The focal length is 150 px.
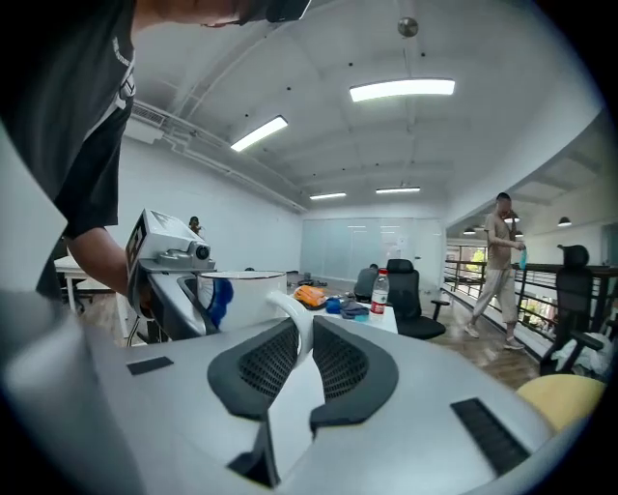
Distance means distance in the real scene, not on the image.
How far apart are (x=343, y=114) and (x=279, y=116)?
1625mm

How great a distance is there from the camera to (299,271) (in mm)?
6380

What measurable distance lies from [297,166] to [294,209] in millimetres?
1976

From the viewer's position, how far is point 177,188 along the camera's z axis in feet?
8.241

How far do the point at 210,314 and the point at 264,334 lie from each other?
0.036 m

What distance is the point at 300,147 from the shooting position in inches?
143.03

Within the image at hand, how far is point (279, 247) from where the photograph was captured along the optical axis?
5.550 meters

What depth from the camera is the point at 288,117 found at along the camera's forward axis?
2558mm

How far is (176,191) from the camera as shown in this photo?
250.3cm

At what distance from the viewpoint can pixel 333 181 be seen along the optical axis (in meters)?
5.050

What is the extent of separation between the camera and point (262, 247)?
15.870 feet

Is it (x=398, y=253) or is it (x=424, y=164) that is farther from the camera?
(x=398, y=253)

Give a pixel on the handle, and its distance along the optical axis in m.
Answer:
[288,308], 0.095 m

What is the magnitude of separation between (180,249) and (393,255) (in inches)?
216.95

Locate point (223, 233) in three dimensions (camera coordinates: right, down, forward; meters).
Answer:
(-2.233, -0.332, 3.644)

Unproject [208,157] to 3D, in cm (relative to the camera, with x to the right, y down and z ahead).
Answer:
(-220.2, -199.6, 262.3)

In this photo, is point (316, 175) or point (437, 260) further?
point (316, 175)
